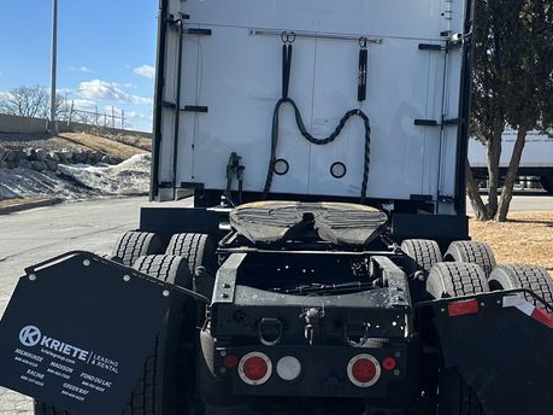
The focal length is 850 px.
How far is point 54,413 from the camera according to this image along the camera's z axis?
13.5 ft

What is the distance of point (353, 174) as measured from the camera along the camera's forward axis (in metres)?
6.60

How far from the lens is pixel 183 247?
16.8 feet

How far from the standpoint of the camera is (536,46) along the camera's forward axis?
16166 millimetres

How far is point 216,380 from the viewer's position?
3.93m

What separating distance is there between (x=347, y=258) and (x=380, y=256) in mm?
177

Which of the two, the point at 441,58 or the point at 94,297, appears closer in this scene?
the point at 94,297

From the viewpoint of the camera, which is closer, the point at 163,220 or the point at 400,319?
the point at 400,319

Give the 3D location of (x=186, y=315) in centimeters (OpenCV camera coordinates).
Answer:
(-44, 53, 422)

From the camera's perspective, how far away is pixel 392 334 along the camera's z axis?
3747 millimetres

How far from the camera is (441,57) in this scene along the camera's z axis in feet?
21.3

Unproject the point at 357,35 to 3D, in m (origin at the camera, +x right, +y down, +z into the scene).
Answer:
(0.63, -1.33, 6.55)

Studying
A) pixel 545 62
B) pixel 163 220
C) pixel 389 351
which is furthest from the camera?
pixel 545 62

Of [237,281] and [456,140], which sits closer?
[237,281]

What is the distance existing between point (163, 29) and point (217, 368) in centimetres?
326

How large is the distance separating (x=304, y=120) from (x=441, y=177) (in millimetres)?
1163

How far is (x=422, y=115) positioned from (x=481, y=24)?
10575mm

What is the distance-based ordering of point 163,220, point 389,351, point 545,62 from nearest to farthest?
point 389,351 → point 163,220 → point 545,62

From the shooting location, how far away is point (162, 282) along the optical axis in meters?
3.90

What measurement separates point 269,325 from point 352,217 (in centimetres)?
159

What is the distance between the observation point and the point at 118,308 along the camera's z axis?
388 cm

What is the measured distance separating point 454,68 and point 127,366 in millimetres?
3779

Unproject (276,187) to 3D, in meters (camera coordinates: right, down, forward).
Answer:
(0.00, -0.16, 6.67)
